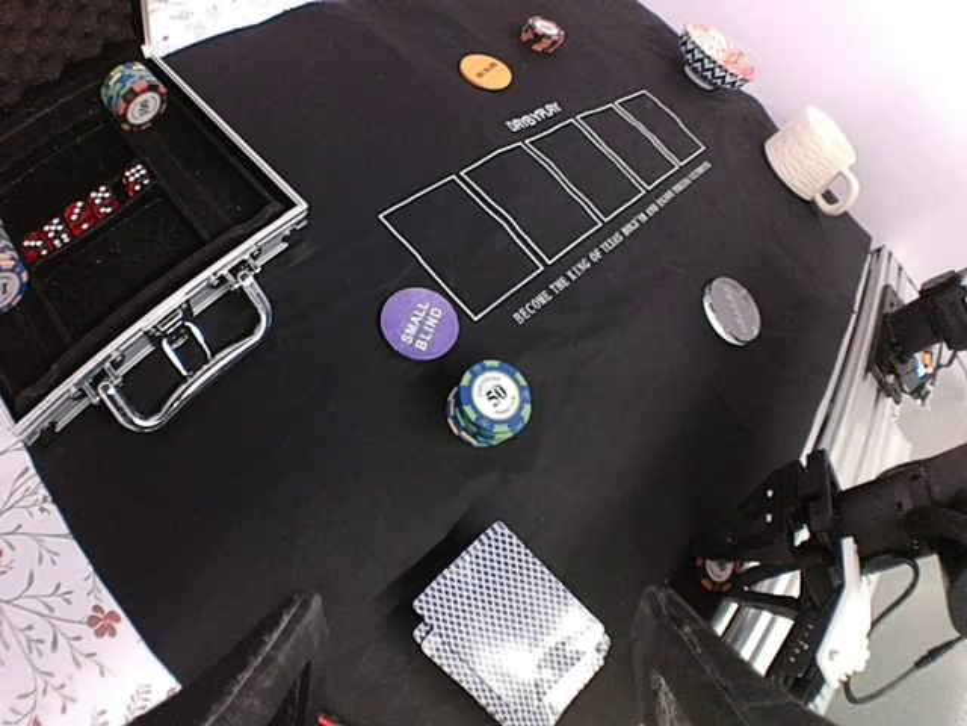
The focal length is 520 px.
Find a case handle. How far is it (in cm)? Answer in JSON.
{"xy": [136, 422], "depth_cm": 21.9}
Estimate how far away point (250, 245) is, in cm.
25.4
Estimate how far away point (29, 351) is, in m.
0.206
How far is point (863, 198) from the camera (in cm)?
60.8
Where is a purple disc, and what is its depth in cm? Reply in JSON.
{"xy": [417, 318], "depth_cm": 30.3}
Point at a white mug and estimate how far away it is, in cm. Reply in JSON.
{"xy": [810, 152], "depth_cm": 50.1}
